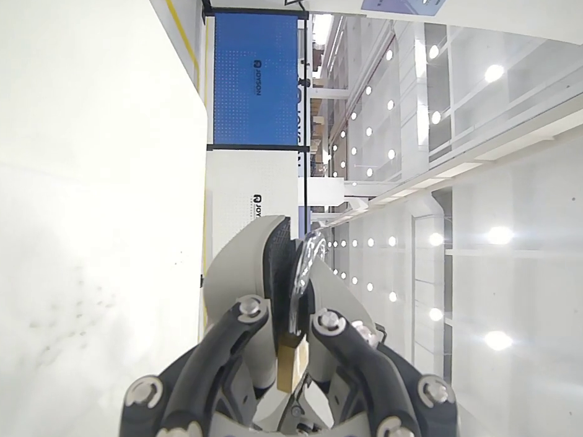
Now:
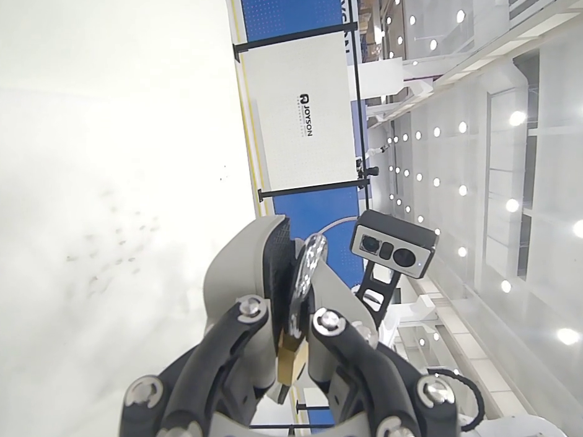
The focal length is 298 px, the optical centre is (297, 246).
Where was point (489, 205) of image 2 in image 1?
[416, 312]
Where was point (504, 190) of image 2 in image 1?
[428, 300]
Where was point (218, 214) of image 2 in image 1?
[168, 297]
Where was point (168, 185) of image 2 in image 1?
[132, 264]
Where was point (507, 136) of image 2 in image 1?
[428, 253]
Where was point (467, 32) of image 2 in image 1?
[396, 167]
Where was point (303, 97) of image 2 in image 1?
[257, 197]
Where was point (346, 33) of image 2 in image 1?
[299, 152]
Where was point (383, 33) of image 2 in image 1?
[329, 156]
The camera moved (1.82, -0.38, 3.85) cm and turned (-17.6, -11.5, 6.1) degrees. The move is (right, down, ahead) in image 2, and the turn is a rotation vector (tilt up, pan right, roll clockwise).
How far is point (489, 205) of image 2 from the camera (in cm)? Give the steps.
In image 1: (416, 312)
Lens distortion: small
Corrected for the turn = (416, 312) rotated by (17.6, 11.5, -6.1) degrees = (492, 204)
Parallax in x = 492 − 489 = 3 px, too small to triangulate
Estimated depth ≈ 547.3 cm
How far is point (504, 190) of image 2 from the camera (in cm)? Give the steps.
In image 1: (428, 300)
Lens distortion: too large to triangulate
Estimated depth ≈ 508.7 cm
